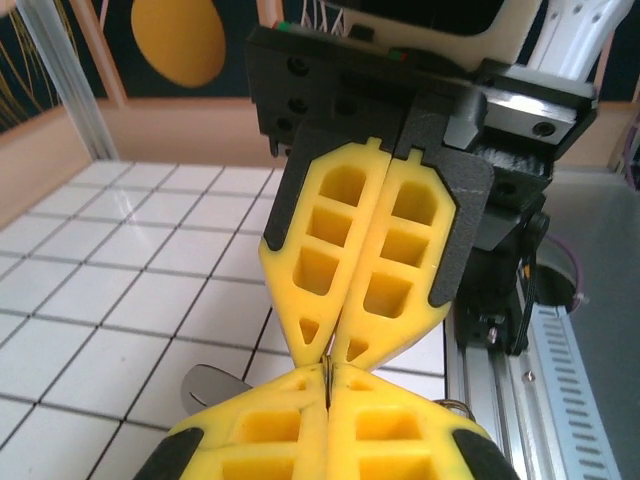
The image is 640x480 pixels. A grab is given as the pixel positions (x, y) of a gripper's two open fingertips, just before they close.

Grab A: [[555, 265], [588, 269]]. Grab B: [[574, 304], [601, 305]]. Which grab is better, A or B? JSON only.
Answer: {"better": "A", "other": "slips"}

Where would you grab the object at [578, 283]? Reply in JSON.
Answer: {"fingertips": [[559, 266], [584, 268]]}

